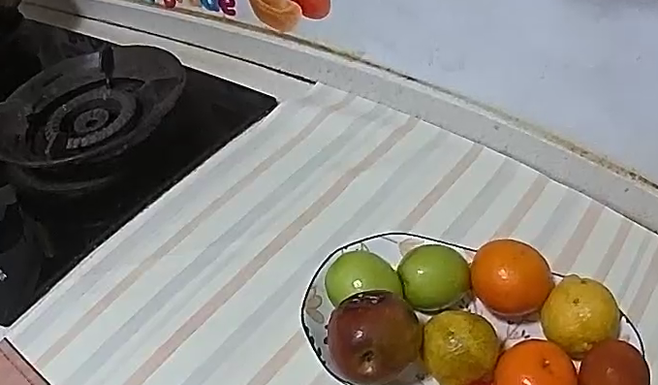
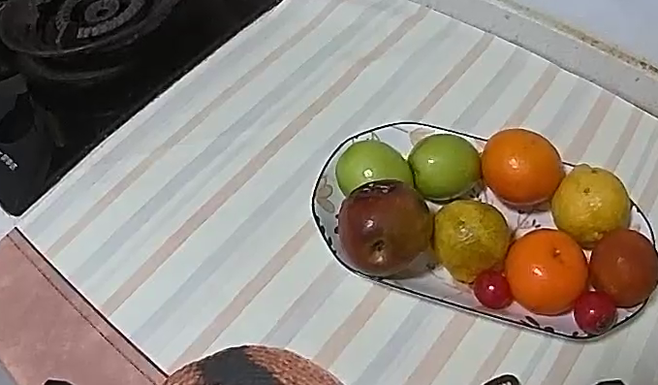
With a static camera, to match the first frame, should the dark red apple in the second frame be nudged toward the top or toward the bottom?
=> toward the bottom
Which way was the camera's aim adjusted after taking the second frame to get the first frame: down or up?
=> up
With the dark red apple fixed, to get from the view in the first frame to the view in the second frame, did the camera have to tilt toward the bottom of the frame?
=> yes
